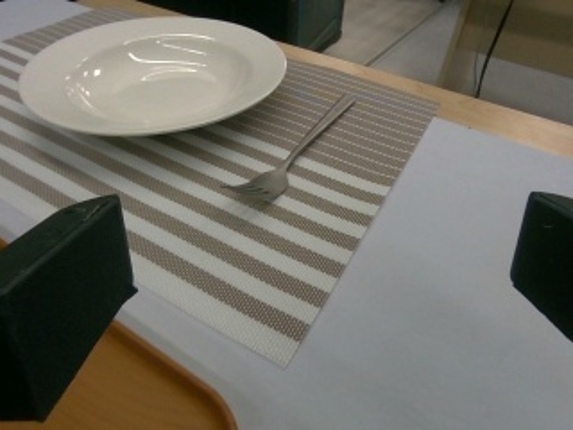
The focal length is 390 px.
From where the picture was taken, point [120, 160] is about 29 centimetres away.
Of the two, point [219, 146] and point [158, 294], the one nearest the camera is point [158, 294].
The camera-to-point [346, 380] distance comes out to 18 centimetres.
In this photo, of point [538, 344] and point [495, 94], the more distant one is point [495, 94].
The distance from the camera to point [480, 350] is 19 centimetres.
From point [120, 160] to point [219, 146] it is 7 centimetres.
